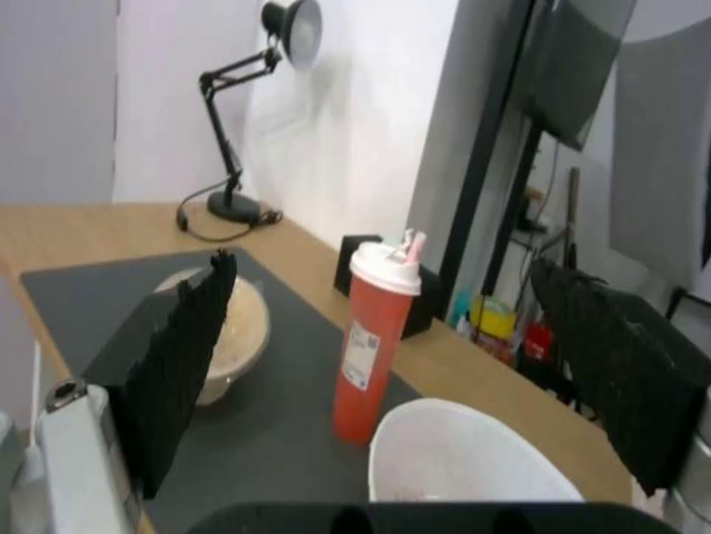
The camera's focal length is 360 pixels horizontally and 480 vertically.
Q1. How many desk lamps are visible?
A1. There is one desk lamp.

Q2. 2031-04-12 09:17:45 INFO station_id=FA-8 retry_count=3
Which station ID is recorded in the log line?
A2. The station ID is FA-8.

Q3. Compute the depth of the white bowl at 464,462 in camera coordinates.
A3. around 42.0 cm

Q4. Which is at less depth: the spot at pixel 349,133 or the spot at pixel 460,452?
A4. the spot at pixel 460,452

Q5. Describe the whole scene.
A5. A wooden desk with a dark grey mat stands against a white wall, and a black adjustable lamp sits at the back. A tall red cup with a white lid and two light-coloured bowls are on the desk. Dark gripper fingers frame the view on the left and right, with assorted items in the background at the right.

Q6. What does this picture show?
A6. It shows a robot gripper's view of a desk holding a tall red cup, two bowls and a black desk lamp.

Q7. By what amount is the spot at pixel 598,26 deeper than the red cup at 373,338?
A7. around 54.5 cm

